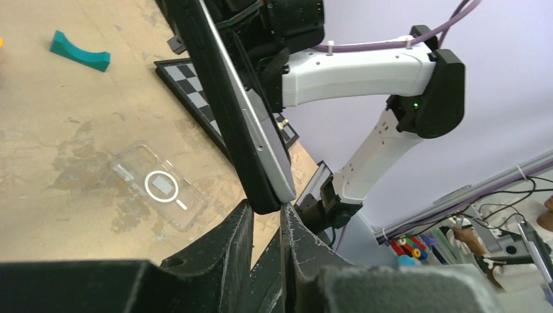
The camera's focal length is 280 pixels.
Please report the distance between the lens and the surface at [527, 236]. [millimetres] A rough figure will do.
613 mm.

Could you check if the surface at [116, 64] is closer to the camera than 1000 mm?
Yes.

Camera distance of the surface at [391, 145]? [millimetres] A rough figure will do.
439 mm.

